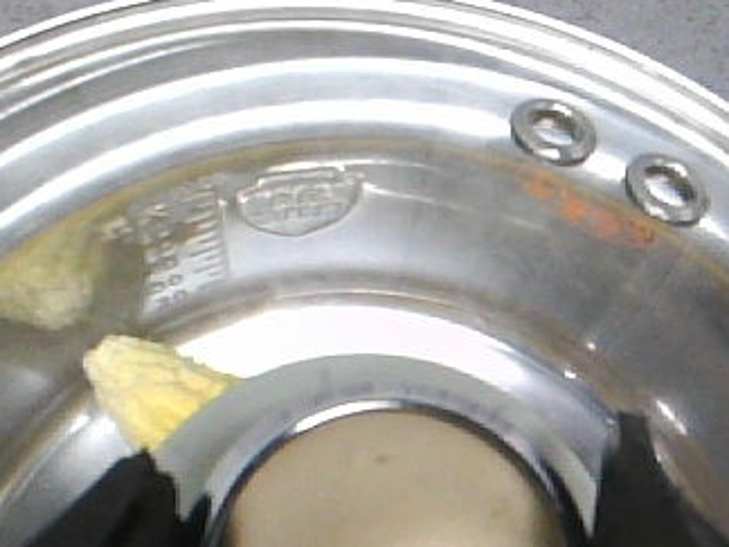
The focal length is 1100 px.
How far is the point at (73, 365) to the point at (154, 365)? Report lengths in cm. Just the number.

1.7

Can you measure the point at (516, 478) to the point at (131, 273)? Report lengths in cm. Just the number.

13.9

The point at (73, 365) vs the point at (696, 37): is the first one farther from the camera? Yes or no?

No

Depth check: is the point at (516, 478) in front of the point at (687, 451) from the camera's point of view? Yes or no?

Yes

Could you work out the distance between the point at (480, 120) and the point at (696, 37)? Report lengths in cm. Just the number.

21.1

